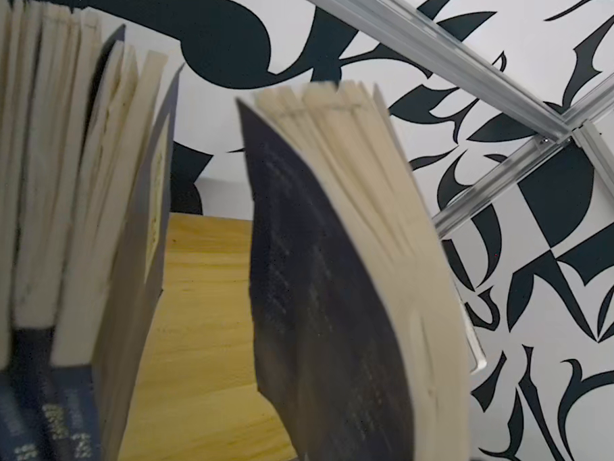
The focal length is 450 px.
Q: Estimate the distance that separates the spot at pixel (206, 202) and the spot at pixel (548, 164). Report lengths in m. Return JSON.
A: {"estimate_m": 0.542}
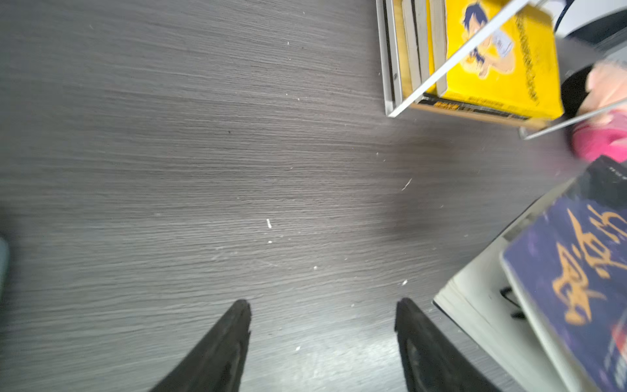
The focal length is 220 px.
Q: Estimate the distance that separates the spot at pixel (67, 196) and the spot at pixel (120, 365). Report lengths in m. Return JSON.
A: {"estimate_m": 0.138}
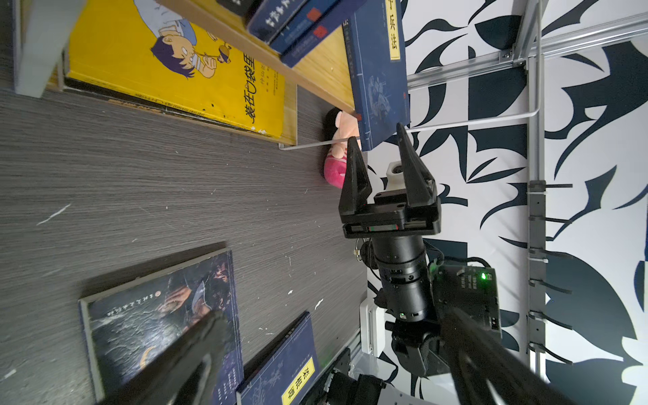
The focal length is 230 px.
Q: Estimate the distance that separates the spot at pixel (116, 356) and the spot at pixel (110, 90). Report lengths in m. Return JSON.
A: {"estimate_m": 0.226}
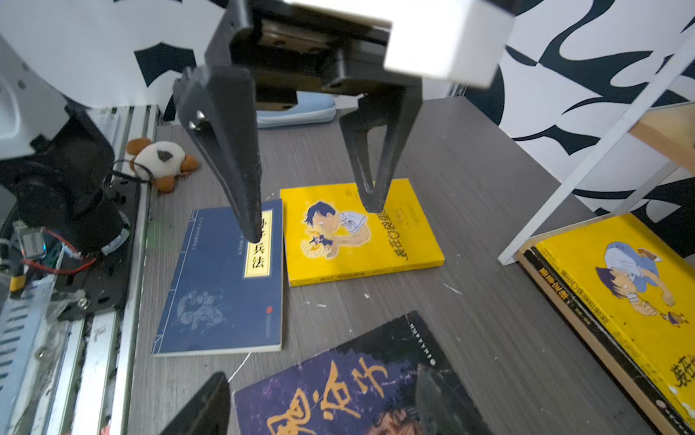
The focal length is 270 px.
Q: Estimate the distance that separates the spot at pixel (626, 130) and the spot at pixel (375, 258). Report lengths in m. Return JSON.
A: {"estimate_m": 0.260}
